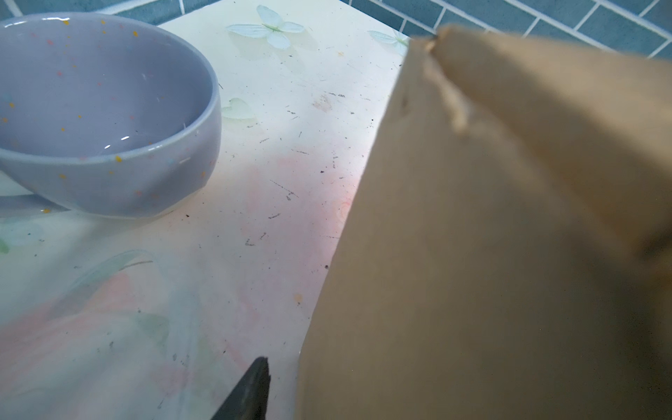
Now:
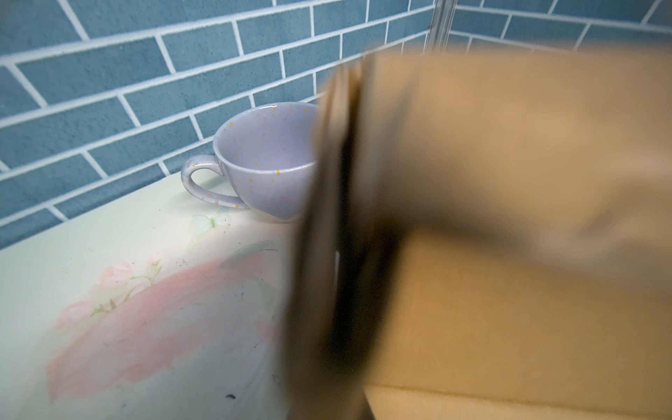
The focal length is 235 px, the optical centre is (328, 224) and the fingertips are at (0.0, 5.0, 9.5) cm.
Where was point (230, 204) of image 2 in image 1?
[28, 210]
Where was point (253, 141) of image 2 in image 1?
[39, 88]
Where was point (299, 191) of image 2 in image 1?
[169, 178]
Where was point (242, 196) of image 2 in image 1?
[47, 195]
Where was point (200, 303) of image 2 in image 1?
[32, 389]
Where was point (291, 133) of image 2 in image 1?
[118, 72]
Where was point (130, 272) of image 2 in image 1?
out of view
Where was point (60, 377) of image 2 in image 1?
out of view
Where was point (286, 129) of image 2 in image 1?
[107, 64]
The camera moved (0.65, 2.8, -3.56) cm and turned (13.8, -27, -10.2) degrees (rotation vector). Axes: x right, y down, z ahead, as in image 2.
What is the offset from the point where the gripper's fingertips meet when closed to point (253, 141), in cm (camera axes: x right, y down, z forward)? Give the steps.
In image 1: (39, 88)
Lens distortion: small, but non-square pixels can throw off triangulation
Depth by eye ≈ 25.8 cm
Right of the camera ≈ -8.2 cm
Down from the camera ≈ -8.5 cm
From the fingertips = (right, down, depth) - fingertips = (-8.2, -8.5, 25.8) - (0.0, 5.0, 9.5) = (-8.2, -13.5, 16.3) cm
Between the fingers? no
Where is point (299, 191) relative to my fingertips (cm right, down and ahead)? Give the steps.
In image 1: (169, 178)
Lens distortion: small
Corrected for the turn = (169, 178) rotated by (-13.8, 27, 10.2) degrees = (304, 225)
Parallax in y = 225 - 191 = 34 px
Pixels from centre = 225 - 224 = 1 px
Depth = (focal length · move down - pixels from centre · move ahead) / parallax = (235 · 2.8 - 1 · (-3.56)) / 34 = (658 - (-3.56)) / 34 = 661.56 / 34 = 19.5 cm
Right of the camera = (x - centre x) · depth / focal length = (299 - 328) · 19.5 / 235 = -2.4 cm
Down from the camera = (y - centre y) · depth / focal length = (191 - 224) · 19.5 / 235 = -2.7 cm
From the fingertips = (right, down, depth) - fingertips = (-2.4, -2.7, 19.5) - (0.0, 5.0, 9.5) = (-2.4, -7.7, 10.0) cm
Between the fingers? no
